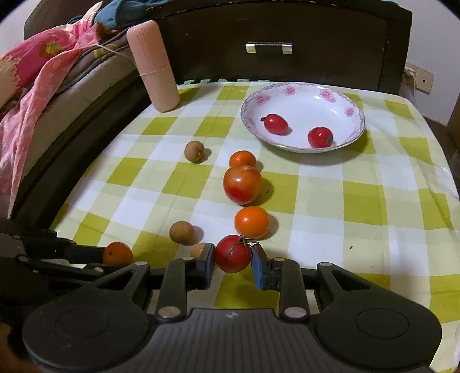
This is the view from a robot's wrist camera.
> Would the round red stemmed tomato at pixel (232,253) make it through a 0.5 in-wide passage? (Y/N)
N
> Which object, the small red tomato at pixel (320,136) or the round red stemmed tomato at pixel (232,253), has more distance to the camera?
The small red tomato is further away.
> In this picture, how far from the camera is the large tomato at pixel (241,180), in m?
Somewhere near 0.22 m.
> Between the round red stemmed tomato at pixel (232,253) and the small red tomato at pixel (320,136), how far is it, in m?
Around 0.19 m, point to point.
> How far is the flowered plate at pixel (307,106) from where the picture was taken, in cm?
32 cm from the camera.
